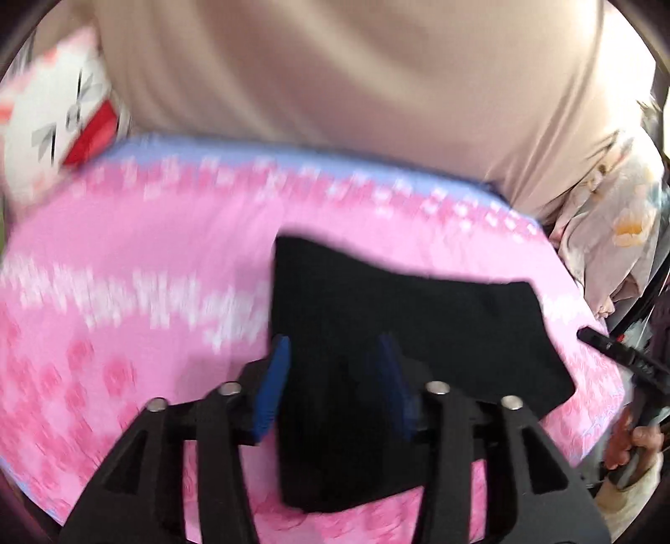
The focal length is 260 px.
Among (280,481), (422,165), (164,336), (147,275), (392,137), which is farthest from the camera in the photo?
(422,165)

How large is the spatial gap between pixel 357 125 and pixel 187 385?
506 mm

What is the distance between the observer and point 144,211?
0.31 m

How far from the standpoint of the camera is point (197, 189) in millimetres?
377

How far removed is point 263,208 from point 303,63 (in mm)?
265

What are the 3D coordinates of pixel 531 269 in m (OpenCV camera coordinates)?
(0.439, -0.009, 0.448)

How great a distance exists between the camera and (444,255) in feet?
1.30

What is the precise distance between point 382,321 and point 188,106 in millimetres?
559

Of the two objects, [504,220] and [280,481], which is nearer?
[280,481]

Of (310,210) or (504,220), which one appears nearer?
(310,210)

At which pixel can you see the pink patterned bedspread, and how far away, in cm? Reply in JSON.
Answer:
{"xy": [126, 268], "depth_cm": 23.8}

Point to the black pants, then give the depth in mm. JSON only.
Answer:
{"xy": [402, 318], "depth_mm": 246}

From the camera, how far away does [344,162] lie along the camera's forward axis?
1.794 ft

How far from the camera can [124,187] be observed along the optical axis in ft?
1.13

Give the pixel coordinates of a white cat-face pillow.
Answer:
(63, 113)

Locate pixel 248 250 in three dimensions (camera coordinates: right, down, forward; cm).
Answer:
(-10.5, -2.8, 30.6)

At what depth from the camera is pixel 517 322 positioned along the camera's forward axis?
0.877ft

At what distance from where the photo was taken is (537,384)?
0.717 ft

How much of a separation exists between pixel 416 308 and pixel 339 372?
0.354ft

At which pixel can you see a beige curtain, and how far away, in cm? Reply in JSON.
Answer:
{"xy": [356, 71], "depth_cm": 33.7}

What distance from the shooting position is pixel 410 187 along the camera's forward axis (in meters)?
0.54
